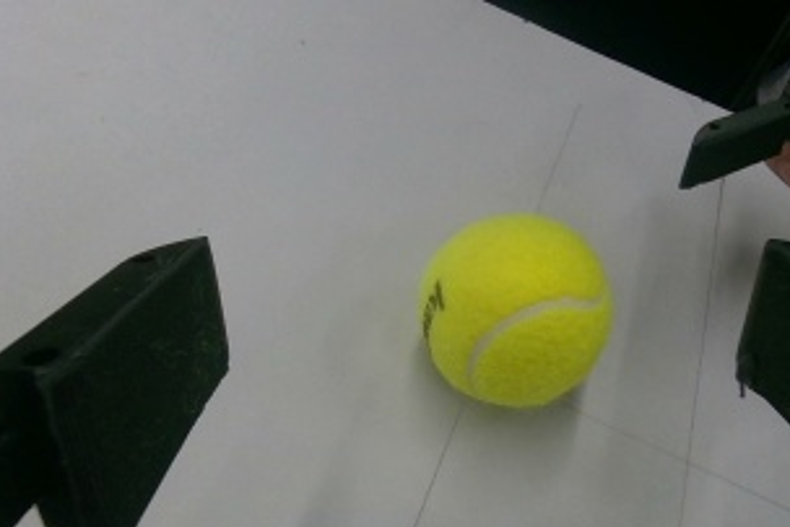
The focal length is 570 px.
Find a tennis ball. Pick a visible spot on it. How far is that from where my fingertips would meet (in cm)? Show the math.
Where the fingertips would meet: pixel (471, 287), depth ≈ 10.8 cm
Tennis ball: pixel (513, 284), depth ≈ 17.1 cm
Forward = object depth - fingertip depth = 17.1 - 10.8 = 6.3 cm
Right of the fingertips ≈ 1.5 cm
Down from the fingertips ≈ -0.4 cm
Total distance = √(forward² + right² + down²) = √(6.3² + 1.5² + (-0.4)²) = 6.5 cm
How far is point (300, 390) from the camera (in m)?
0.200
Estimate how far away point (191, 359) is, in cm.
8.3
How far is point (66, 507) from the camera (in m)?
0.063
